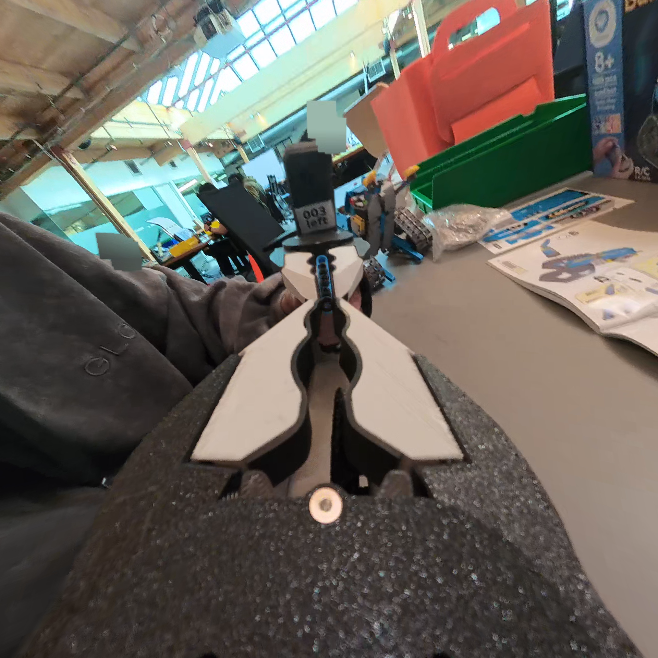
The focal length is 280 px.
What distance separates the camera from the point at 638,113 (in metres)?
0.343

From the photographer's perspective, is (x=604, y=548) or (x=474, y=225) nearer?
(x=604, y=548)

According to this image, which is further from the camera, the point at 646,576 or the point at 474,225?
the point at 474,225

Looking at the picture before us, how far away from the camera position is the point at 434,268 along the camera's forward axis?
44.1 cm

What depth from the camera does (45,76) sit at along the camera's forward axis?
356.2cm

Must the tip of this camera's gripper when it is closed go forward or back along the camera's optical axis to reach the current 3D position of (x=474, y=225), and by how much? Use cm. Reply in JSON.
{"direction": "forward", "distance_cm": 26.8}

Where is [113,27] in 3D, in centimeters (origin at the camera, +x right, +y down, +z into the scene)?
(-263.2, -368.7, 337.3)

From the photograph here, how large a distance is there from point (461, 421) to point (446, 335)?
0.259 m

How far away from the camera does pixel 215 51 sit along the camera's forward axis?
370.2 cm

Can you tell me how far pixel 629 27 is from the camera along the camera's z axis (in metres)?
0.312

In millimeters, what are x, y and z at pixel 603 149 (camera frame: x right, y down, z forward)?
(411, -269, 414)

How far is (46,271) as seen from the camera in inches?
11.76

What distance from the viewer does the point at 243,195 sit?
1508 mm

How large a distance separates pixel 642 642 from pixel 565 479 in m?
0.067

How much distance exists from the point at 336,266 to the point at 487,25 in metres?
3.020

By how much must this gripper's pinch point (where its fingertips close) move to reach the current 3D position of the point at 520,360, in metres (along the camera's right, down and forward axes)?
(0.171, 0.043, 0.094)

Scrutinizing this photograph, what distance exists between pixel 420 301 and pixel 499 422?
0.675 ft

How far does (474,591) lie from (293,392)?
5.5 cm

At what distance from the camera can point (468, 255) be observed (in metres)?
0.427

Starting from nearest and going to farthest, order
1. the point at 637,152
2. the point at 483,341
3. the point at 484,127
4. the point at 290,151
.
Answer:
the point at 290,151, the point at 483,341, the point at 637,152, the point at 484,127

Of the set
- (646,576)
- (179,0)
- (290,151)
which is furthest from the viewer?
(179,0)

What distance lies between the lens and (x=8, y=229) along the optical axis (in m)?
0.289

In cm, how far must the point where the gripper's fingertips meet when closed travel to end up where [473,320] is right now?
22.8

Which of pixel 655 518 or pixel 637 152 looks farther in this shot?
pixel 637 152

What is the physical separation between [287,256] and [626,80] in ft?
1.570

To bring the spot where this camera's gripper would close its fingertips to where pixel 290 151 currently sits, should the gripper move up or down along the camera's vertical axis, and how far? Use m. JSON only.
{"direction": "up", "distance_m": 0.142}

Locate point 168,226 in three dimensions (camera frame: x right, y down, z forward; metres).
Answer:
(-1.986, -1.277, 3.422)
